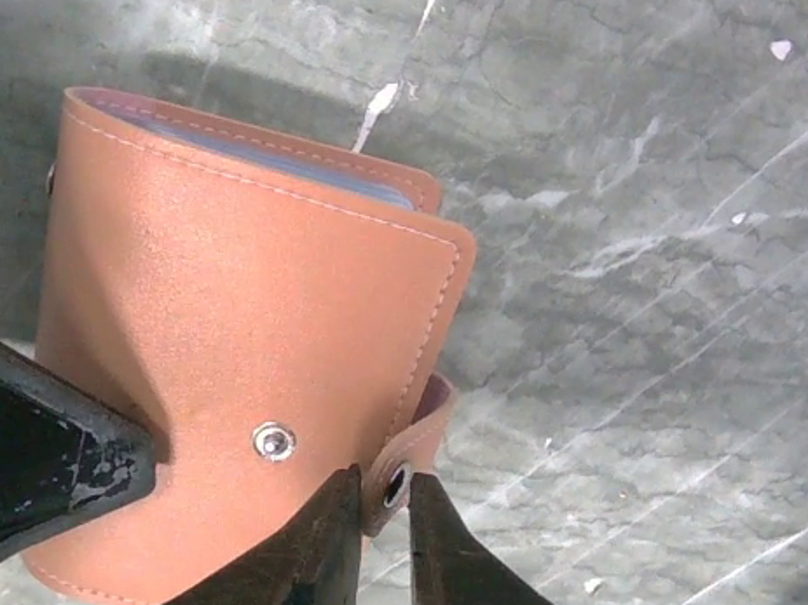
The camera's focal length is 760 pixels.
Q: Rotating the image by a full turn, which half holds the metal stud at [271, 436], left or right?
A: Left.
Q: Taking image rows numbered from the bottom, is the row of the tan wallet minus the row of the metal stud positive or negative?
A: Positive.
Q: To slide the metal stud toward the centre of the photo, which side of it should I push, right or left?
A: Left.
